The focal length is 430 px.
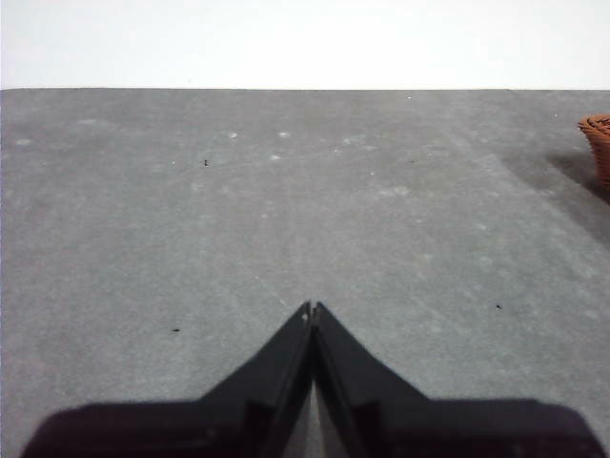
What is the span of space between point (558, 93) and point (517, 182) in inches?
15.41

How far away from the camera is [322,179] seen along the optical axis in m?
0.452

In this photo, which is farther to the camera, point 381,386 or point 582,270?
point 582,270

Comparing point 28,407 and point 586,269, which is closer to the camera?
point 28,407

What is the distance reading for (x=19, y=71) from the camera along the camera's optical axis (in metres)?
0.635

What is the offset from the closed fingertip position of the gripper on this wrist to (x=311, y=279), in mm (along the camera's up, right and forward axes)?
(-10, -1, 186)

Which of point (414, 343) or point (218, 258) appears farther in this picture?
point (218, 258)

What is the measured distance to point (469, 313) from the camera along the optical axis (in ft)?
0.974

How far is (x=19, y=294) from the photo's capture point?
291 mm

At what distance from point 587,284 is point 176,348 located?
29.8 cm

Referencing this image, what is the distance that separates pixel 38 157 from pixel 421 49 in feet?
1.856

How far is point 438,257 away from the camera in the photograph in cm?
34.9

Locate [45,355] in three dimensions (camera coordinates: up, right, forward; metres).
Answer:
(-0.073, -0.154, 0.252)

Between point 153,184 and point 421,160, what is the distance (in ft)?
0.967

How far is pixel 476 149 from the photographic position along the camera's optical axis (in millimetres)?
537

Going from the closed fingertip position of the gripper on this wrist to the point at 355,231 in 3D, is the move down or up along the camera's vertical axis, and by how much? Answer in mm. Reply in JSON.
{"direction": "up", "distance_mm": 25}

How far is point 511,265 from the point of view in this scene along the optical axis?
1.127 ft

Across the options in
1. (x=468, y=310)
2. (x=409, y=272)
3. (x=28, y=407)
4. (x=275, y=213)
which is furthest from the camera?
(x=275, y=213)

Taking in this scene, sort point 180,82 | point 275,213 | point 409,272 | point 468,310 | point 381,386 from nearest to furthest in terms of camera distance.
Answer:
point 381,386
point 468,310
point 409,272
point 275,213
point 180,82

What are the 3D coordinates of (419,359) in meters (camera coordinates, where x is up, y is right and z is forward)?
(-0.078, 0.065, 0.262)

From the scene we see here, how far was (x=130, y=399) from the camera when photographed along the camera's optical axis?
0.230 metres

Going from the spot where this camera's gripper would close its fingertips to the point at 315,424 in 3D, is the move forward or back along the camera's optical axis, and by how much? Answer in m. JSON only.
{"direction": "forward", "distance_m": 0.091}

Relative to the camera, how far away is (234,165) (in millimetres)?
468

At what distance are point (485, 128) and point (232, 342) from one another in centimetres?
48.4

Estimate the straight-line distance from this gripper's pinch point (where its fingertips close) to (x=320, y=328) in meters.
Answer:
0.022

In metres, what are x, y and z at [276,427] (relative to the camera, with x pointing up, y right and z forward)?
(-0.035, -0.006, 0.077)

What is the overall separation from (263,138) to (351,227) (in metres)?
0.211
